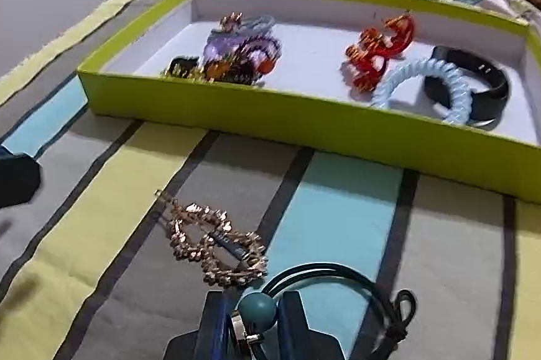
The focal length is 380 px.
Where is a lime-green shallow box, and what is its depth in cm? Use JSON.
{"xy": [530, 158], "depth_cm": 13.1}
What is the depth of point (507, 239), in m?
0.138
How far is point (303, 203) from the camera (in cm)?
16.4
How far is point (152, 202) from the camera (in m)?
0.176
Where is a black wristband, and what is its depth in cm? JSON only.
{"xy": [488, 105], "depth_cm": 17.1}
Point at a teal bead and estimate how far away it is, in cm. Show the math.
Position in the image: (257, 309)
Opposite edges: (250, 292), (267, 330)
Size in pixels = √((267 − 250)² + (330 − 292)²) = 42 px
Actual size ≈ 1.3 cm
Depth = focal length × actual size / size in pixels = 380 × 1.3 / 42 = 11.8 cm
